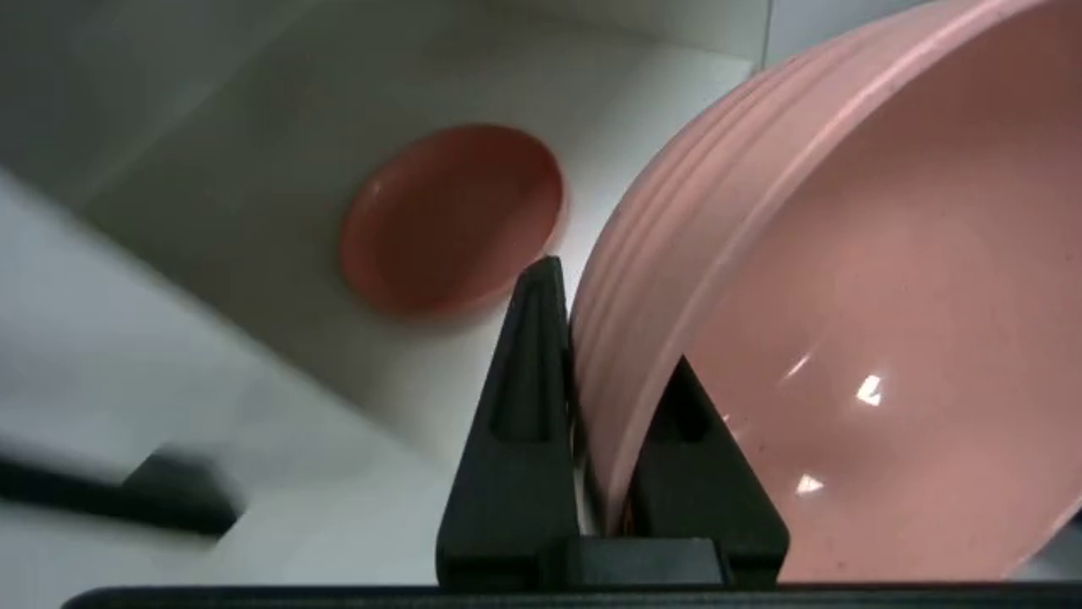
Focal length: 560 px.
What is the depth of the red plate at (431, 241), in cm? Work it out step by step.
True size ≈ 16.6 cm
Edge pixels: (373, 307), (528, 135)
Size in pixels = √((528 − 373)² + (307 − 135)²) = 232 px
Depth = focal length × true size ÷ size in pixels = 560 × 16.6 ÷ 232 = 40.1 cm
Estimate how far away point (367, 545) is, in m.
0.224
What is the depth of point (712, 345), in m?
0.146
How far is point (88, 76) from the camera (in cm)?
47.2
